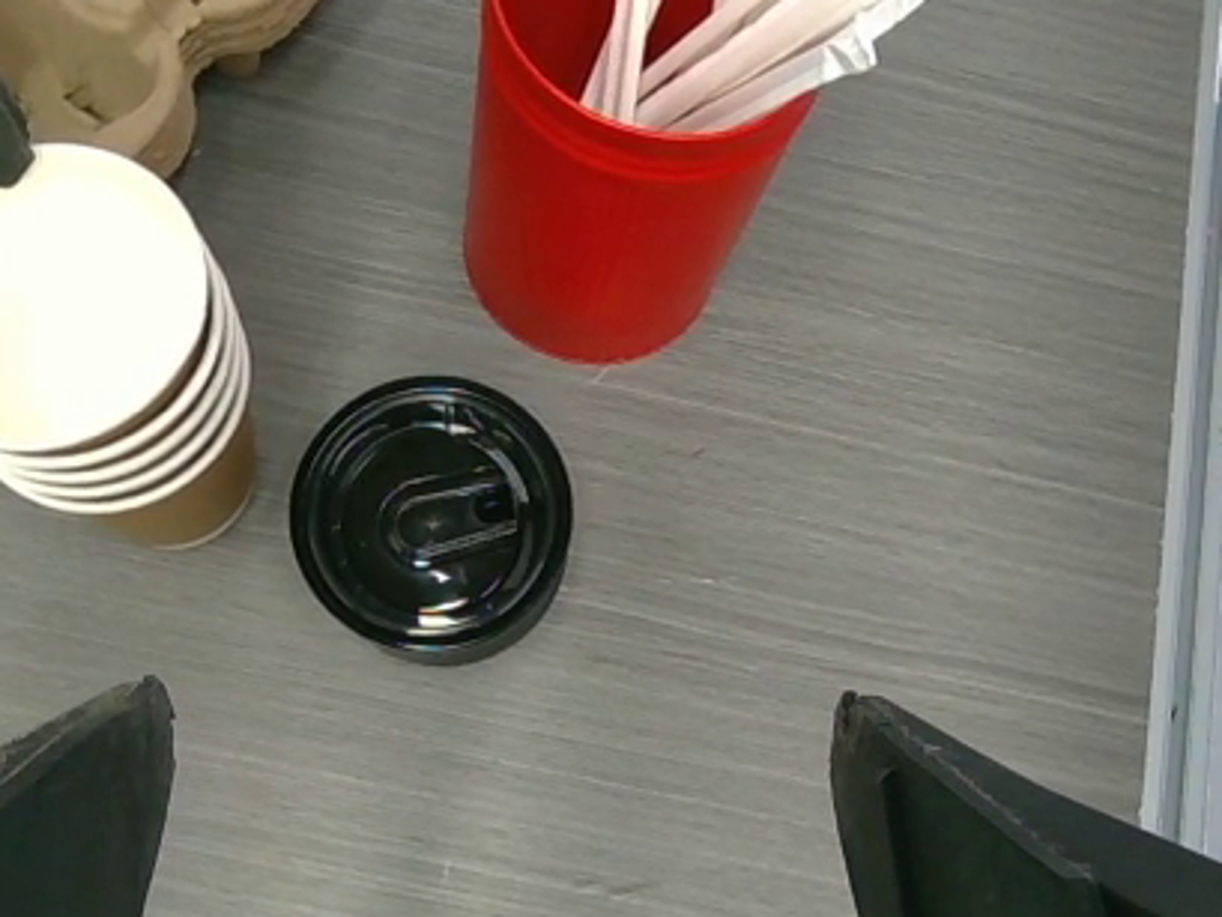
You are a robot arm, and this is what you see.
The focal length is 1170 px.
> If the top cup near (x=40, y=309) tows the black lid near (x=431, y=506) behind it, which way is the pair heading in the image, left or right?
Left
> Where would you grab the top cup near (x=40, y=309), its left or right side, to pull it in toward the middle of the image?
Right
